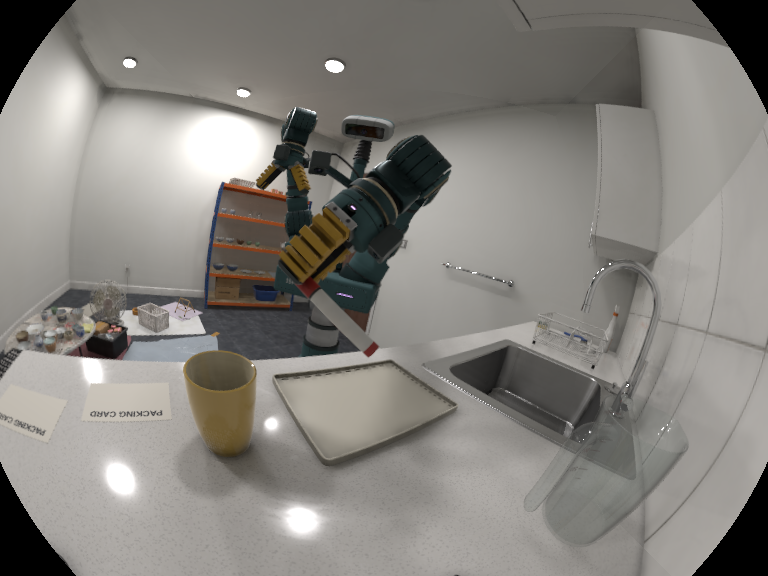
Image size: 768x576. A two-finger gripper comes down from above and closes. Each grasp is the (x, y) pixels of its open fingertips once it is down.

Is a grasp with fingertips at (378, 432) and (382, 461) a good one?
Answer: Yes

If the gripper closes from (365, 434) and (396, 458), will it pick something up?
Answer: No

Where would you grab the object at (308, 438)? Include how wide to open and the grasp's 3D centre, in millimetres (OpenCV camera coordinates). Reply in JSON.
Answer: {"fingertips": [[411, 417], [439, 434]], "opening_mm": 50, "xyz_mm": [59, 196, 322]}

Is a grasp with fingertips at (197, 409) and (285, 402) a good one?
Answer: No

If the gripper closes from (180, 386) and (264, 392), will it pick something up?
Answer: Yes

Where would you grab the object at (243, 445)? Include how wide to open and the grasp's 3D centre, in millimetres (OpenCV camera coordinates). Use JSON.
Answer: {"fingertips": [[178, 393], [264, 393]], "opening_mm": 90, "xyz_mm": [-155, 102, 194]}

